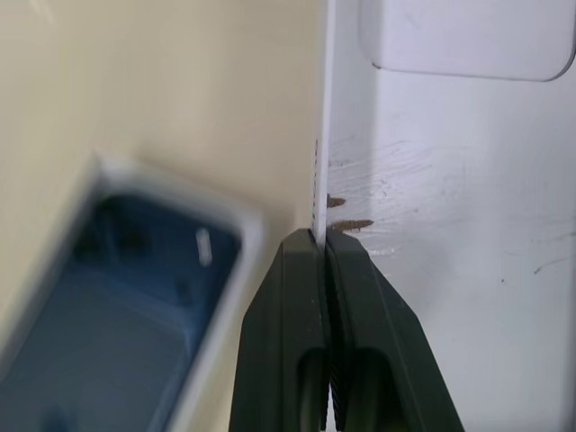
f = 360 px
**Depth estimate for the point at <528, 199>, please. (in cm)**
11.7

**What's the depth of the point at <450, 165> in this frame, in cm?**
11.8

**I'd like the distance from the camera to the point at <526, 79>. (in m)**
0.121

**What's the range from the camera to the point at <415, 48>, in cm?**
12.1

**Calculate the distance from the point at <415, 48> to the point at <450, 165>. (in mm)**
42

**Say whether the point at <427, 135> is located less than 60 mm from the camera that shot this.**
No

